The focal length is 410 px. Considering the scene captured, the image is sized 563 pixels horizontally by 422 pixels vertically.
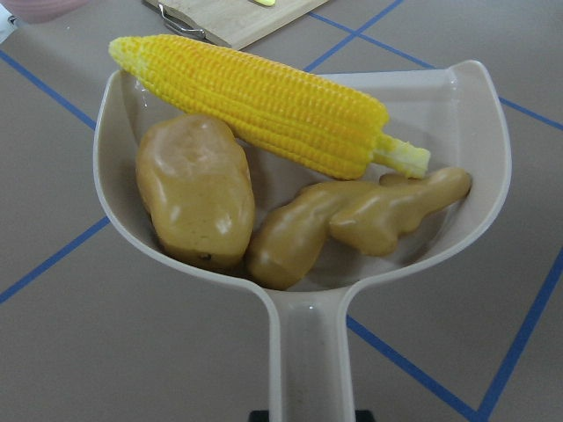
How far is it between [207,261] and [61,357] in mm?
260

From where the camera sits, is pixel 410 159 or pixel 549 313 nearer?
pixel 410 159

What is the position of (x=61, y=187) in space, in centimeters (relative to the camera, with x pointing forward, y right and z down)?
(46.8, -25.3, -3.0)

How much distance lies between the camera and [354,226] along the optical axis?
0.646 ft

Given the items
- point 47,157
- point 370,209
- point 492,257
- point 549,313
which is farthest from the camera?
point 47,157

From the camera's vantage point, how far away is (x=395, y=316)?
1.249 feet

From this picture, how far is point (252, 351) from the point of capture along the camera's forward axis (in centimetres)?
36.4

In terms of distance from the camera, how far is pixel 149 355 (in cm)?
36.3

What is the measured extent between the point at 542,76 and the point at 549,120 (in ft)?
0.291

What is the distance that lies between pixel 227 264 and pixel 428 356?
0.250 metres

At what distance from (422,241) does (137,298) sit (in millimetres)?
283

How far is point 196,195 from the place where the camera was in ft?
0.605

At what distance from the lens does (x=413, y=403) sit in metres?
0.339

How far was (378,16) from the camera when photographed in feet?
2.158

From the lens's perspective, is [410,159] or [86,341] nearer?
[410,159]

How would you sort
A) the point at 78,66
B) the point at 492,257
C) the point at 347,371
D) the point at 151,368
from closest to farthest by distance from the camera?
the point at 347,371
the point at 151,368
the point at 492,257
the point at 78,66

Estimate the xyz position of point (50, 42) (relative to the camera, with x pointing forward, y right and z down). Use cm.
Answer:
(62.4, -35.4, -26.2)

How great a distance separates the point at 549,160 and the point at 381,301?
28.5cm

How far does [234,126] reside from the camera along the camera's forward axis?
0.221 meters

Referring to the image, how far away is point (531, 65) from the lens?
1.922ft

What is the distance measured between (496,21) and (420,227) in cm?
59.7

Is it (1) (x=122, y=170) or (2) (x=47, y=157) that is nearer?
(1) (x=122, y=170)

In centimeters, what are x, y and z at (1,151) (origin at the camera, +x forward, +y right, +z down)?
(49.9, -34.4, -7.6)
